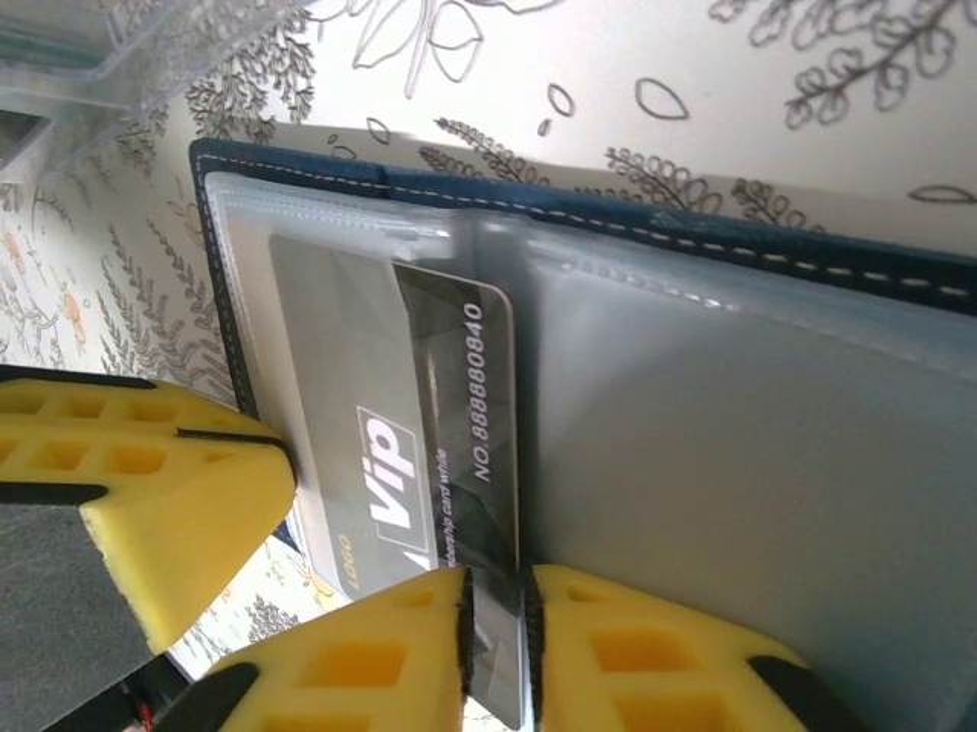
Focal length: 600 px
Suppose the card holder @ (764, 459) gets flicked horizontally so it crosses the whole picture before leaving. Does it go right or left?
left
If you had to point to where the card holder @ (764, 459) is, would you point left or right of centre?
right
